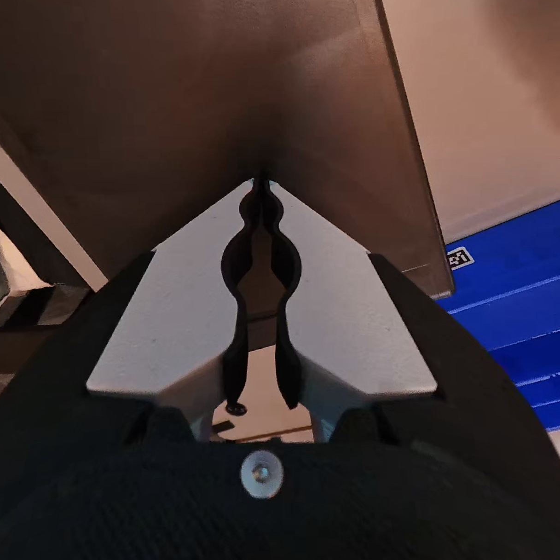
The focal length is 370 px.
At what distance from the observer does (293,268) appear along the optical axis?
0.10 meters

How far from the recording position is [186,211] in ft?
0.52

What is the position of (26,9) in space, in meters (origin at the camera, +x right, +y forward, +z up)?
(-0.088, 0.108, 0.093)

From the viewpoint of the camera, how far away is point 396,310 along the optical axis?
8.2 centimetres

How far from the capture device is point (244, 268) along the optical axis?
11.0 centimetres

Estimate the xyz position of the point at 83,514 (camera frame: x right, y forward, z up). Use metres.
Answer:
(-0.025, 0.050, -0.028)

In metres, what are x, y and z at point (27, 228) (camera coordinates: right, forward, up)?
(-0.345, 0.481, 0.074)

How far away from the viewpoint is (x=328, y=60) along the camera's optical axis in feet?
0.39

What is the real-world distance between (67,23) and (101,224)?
0.272 feet

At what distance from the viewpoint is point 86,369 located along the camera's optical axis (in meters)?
0.07

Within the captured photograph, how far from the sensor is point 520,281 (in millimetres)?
331

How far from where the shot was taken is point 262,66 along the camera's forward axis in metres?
0.12

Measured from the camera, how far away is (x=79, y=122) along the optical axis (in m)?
0.13
